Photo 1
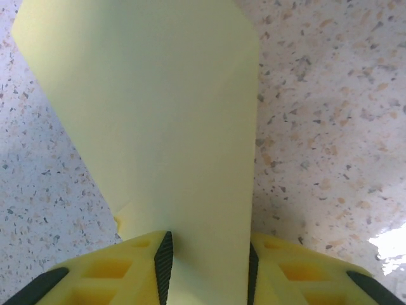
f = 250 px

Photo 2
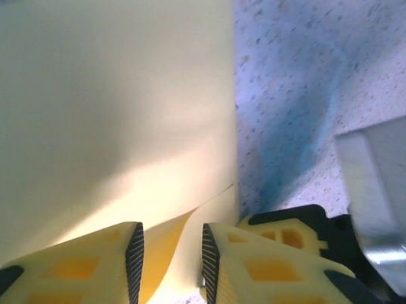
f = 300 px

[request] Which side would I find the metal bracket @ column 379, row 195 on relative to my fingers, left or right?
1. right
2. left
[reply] 1
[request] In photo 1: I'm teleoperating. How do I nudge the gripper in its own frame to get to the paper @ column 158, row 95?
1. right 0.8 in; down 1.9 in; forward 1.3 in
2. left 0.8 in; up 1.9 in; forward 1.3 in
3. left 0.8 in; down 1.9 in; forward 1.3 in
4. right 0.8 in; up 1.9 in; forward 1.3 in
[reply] 2
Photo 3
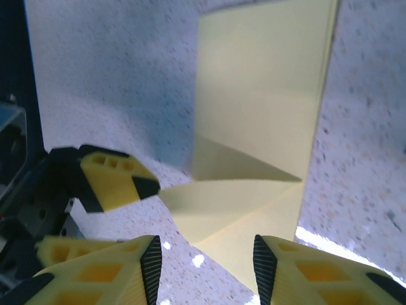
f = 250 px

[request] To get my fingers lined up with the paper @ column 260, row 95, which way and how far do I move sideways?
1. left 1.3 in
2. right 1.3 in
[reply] 2
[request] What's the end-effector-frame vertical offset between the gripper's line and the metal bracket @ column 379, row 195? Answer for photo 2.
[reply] Up 0.7 in
